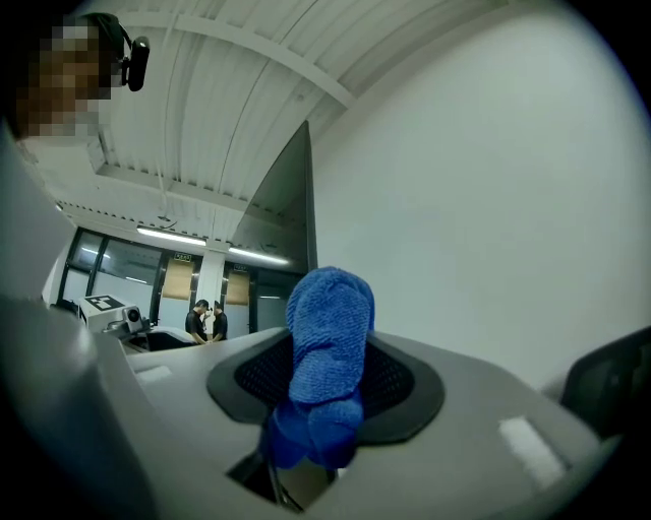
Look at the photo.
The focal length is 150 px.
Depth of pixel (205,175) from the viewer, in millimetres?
The depth is 1459 mm.
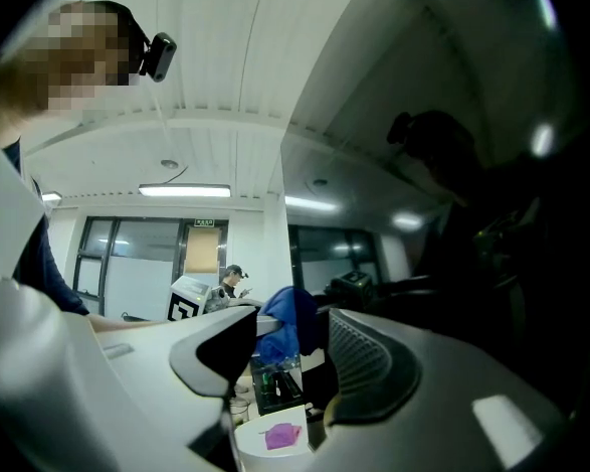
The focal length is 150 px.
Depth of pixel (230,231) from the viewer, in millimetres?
The depth is 2470 mm.
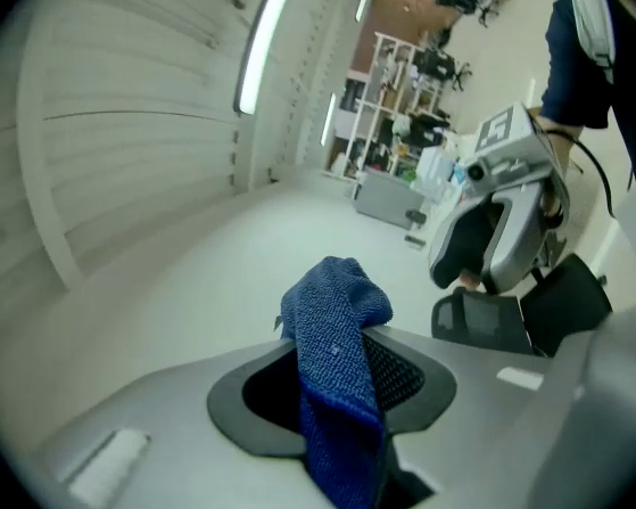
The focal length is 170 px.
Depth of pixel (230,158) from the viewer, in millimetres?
The depth is 1511 mm.
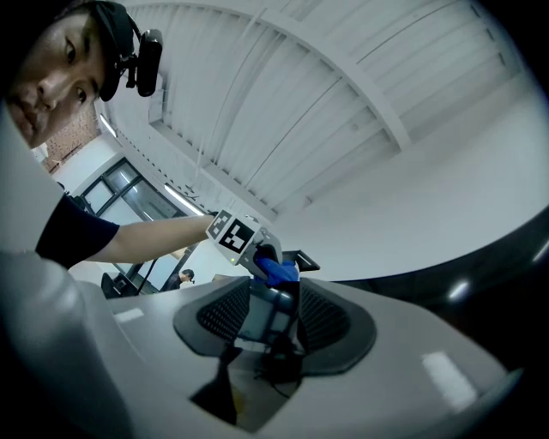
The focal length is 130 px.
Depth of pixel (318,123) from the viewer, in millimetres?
The depth is 965 mm.
